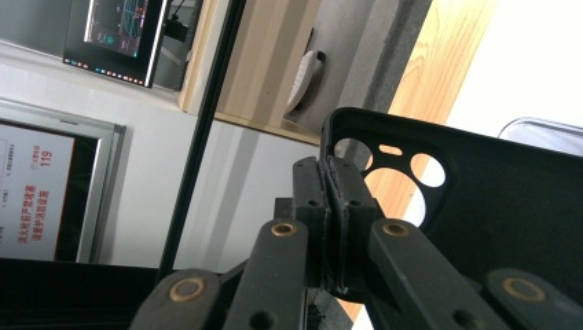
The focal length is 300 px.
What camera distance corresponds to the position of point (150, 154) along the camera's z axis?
1.124m

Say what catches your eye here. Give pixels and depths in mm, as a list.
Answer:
- tray (543, 129): 131 mm
- case (509, 206): 136 mm

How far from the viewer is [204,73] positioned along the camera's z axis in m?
1.115

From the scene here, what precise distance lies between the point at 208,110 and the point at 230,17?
264mm

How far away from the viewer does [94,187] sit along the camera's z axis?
1084mm

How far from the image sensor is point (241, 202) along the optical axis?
4.388 feet

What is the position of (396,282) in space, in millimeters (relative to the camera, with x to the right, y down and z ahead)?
(21, 24, 60)

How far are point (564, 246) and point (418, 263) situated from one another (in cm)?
11.5

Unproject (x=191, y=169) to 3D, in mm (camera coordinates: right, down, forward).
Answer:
(-309, 15, 912)

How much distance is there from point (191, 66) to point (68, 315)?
92.1cm

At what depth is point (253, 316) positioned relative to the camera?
0.161 ft

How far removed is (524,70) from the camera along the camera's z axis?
210mm

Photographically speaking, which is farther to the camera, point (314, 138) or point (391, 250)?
point (314, 138)

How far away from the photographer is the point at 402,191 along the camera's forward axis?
28.9 centimetres

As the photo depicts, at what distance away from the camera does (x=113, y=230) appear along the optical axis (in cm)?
117.2

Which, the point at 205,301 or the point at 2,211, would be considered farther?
the point at 2,211

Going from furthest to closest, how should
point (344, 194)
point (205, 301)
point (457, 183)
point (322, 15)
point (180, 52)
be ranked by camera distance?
1. point (322, 15)
2. point (180, 52)
3. point (457, 183)
4. point (344, 194)
5. point (205, 301)

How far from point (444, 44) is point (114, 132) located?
1.086 meters
